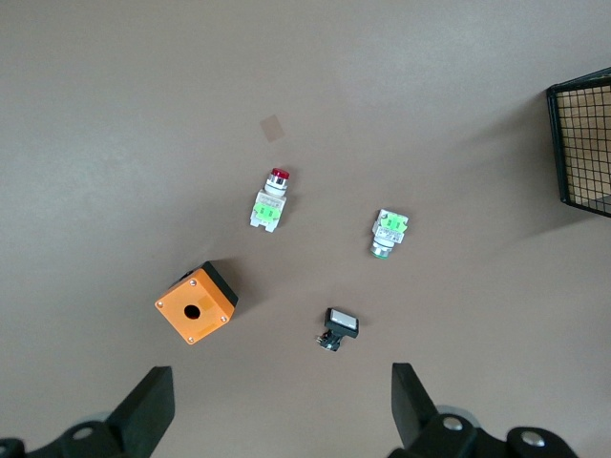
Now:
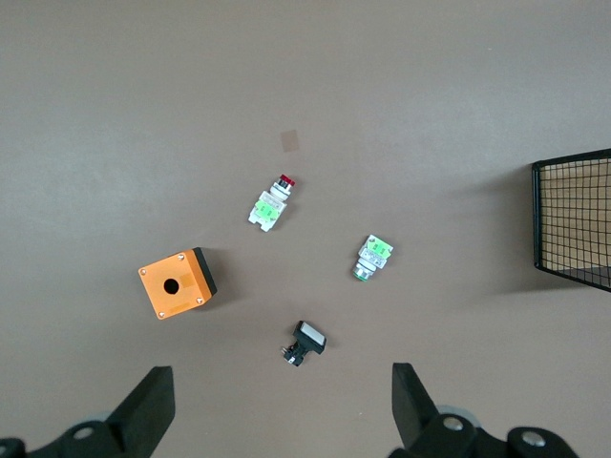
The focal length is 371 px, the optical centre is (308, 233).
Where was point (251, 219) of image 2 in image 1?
[253, 223]
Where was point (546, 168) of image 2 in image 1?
[562, 94]
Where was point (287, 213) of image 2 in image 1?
[289, 206]
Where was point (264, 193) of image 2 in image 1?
[260, 194]
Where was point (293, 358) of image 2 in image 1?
[330, 345]
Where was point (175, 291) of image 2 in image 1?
[197, 316]
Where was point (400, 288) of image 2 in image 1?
[423, 255]
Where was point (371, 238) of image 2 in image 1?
[383, 213]
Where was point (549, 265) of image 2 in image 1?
[577, 200]
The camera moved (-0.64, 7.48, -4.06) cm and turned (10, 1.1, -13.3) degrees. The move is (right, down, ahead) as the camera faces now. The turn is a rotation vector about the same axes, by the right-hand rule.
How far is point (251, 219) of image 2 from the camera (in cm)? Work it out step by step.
In image 1: (253, 223)
Lens distortion: small
Without the rotation = (253, 223) rotated by (-10, -1.1, 13.3) degrees = (242, 274)
Disparity in y = 274 - 219 = 55 px
Pixels from centre = 274 - 233 = 41 px
Depth = (focal length × move down - pixels from centre × move ahead) / disparity = (371 × 7.48 - 41 × (-4.06)) / 55 = (2775.08 - (-166.46)) / 55 = 2941.54 / 55 = 53.5 cm
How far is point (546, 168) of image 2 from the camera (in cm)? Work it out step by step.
In image 1: (562, 94)
Lens distortion: small
Without the rotation = (562, 94) rotated by (-10, -1.1, 13.3) degrees = (560, 222)
Disparity in y = 222 - 168 = 54 px
Pixels from centre = 222 - 233 = -11 px
Depth = (focal length × move down - pixels from centre × move ahead) / disparity = (371 × 7.48 - (-11) × (-4.06)) / 54 = (2775.08 - 44.66) / 54 = 2730.42 / 54 = 50.6 cm
